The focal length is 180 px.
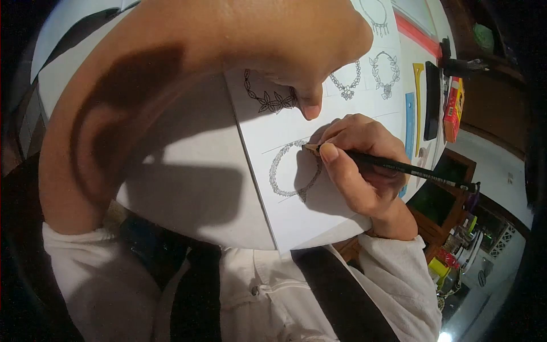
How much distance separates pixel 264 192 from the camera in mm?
164

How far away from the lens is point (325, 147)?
0.134 meters

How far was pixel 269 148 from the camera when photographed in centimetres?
15.0

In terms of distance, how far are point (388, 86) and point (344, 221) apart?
19.5cm

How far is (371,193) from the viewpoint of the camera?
12.8 cm

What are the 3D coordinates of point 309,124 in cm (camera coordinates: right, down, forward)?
(3.6, -4.1, 15.7)

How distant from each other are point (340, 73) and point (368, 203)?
12.7cm

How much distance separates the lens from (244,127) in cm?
13.5

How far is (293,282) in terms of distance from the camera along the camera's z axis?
197 mm

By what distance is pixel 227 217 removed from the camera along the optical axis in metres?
0.166

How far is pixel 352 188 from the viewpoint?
0.414 feet

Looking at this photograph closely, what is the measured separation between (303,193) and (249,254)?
151 millimetres

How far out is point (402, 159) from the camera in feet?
0.352

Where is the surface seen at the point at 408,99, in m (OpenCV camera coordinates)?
(0.215, -0.108, 0.193)

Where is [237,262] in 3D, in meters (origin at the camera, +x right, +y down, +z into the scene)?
(-0.049, 0.142, 0.235)

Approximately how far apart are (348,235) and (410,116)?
222 millimetres
